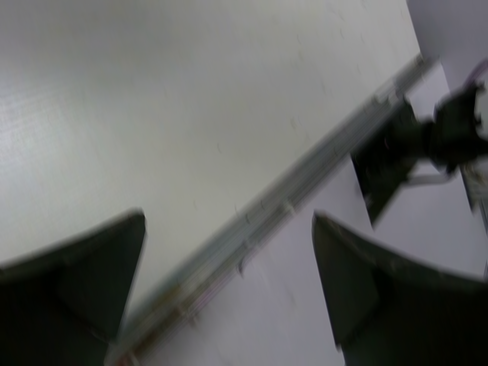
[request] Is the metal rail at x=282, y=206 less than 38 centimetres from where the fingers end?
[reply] Yes
